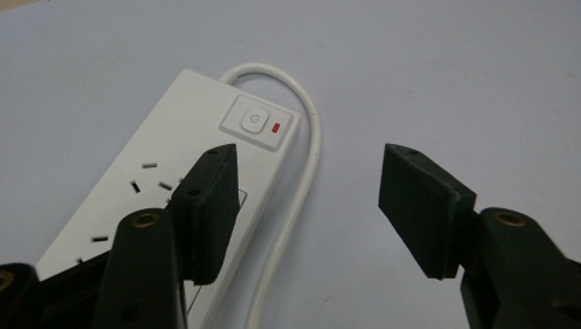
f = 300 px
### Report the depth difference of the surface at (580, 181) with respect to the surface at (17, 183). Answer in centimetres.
3.1 centimeters

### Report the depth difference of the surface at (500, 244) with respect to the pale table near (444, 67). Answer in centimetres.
-18.1 centimeters

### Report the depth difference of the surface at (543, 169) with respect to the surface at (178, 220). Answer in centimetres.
13.8 centimeters

